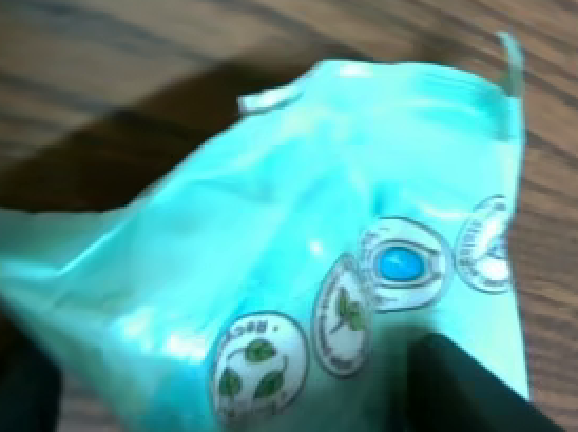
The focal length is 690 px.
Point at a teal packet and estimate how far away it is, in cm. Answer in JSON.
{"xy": [230, 300], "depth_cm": 8.0}
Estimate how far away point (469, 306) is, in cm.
9.3
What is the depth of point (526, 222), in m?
0.134
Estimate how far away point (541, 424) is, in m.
0.066
